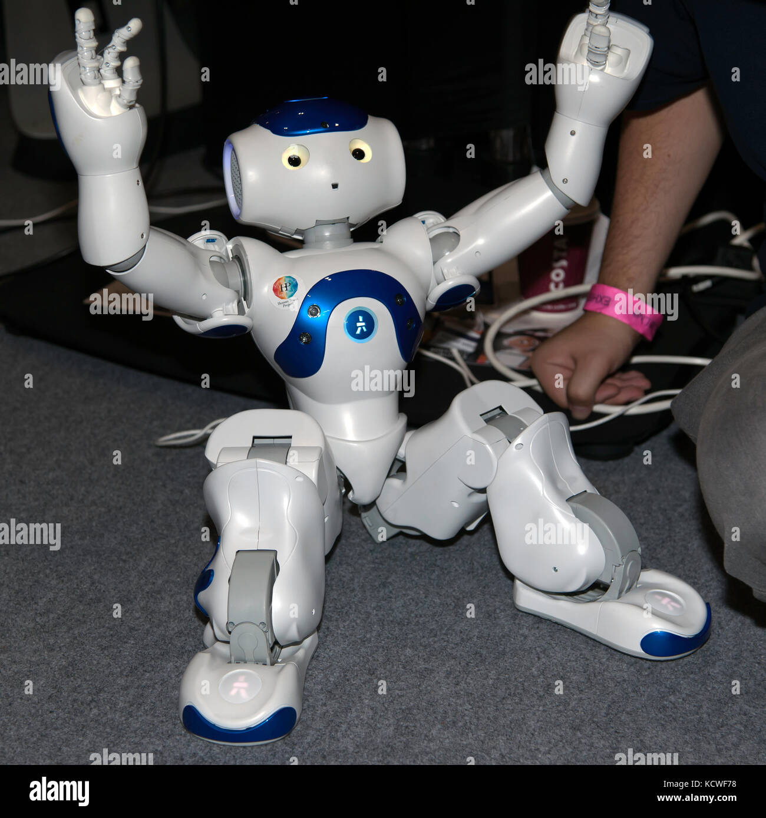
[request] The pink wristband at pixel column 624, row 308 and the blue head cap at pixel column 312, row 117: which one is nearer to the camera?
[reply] The blue head cap
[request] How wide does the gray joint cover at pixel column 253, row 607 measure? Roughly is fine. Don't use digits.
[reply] Three centimetres
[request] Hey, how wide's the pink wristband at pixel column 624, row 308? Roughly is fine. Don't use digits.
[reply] Three centimetres
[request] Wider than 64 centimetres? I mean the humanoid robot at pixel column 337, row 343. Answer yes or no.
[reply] No
